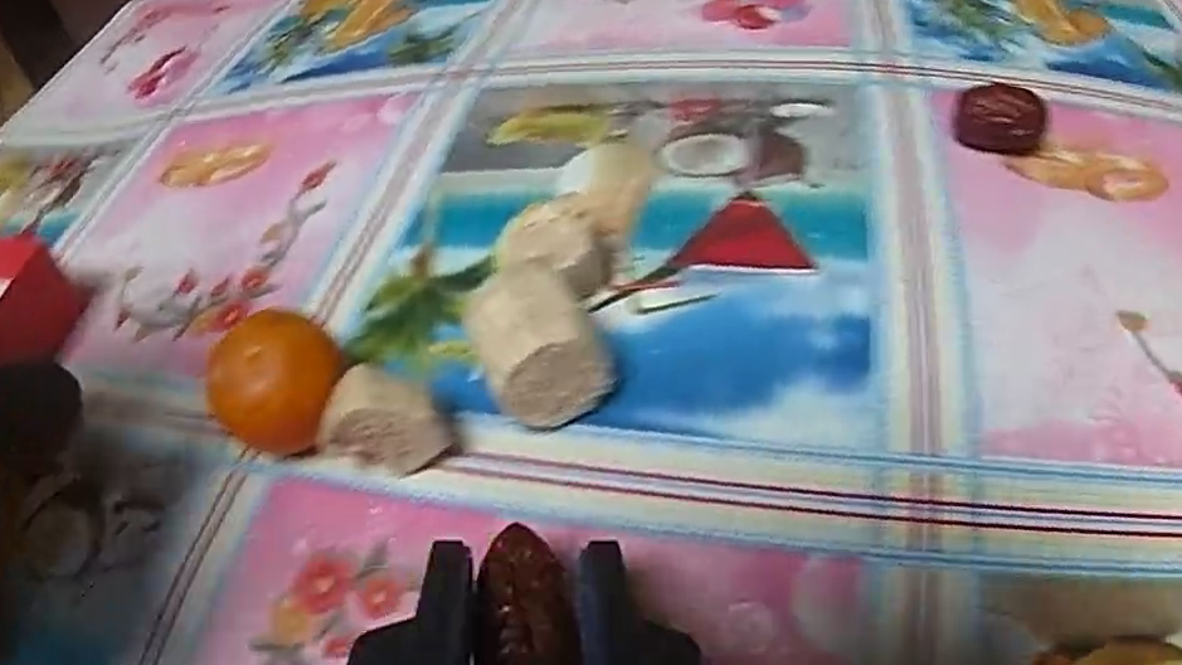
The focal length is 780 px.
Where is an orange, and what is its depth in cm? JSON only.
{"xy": [272, 370], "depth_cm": 15.5}
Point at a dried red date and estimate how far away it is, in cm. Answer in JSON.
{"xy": [524, 644], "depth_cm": 11.2}
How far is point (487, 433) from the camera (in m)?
0.161
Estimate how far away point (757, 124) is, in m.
0.204
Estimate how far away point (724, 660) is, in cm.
11.9
